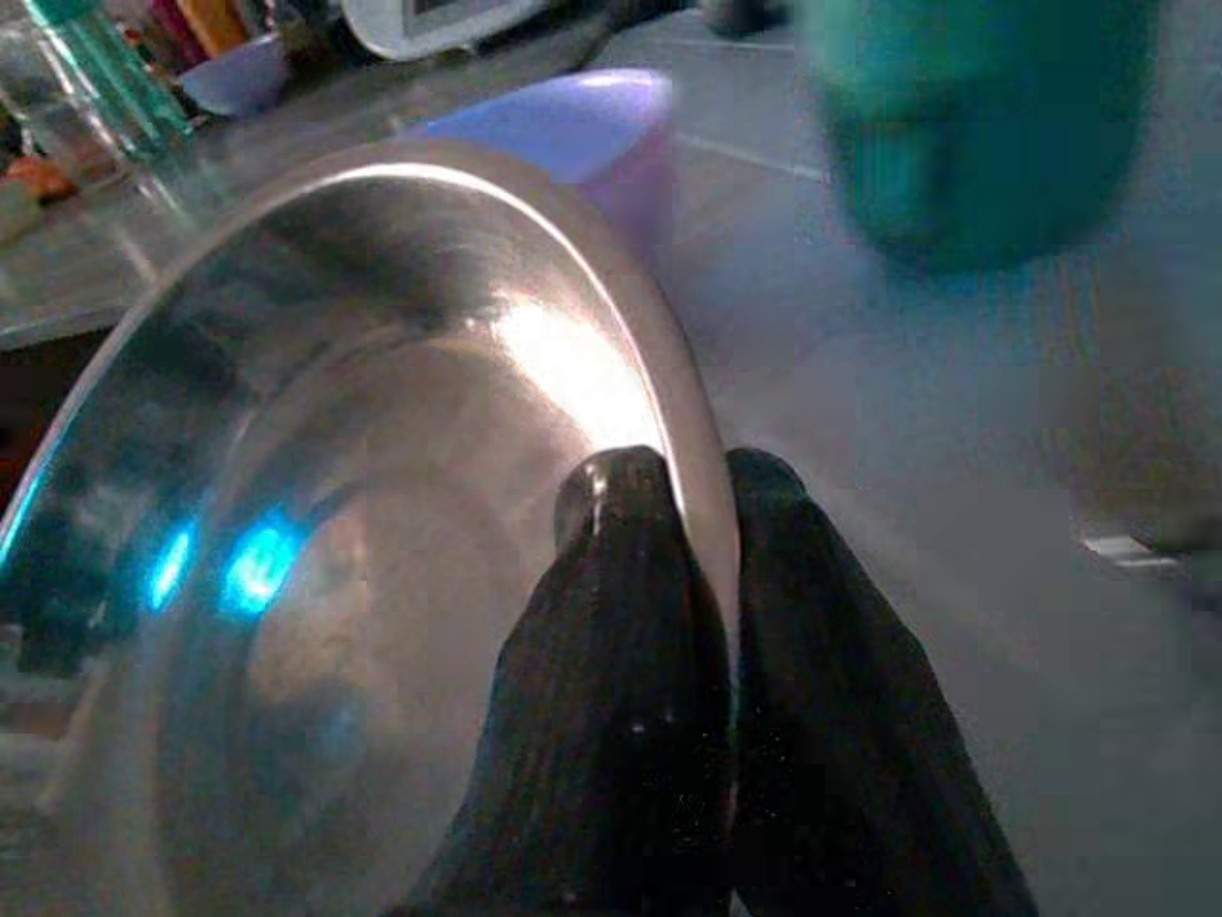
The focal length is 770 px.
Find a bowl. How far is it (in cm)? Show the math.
Location: (235, 85)
Edge pixels: (197, 104), (286, 59)
Span in pixels = √((286 − 197)² + (104 − 59)²) = 100 px
True span ≈ 11.9 cm
Distance = focal length × true span ÷ span in pixels = 770 × 11.9 ÷ 100 = 91.6 cm
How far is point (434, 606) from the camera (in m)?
0.131
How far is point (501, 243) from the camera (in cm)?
11.7
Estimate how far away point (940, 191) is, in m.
0.166
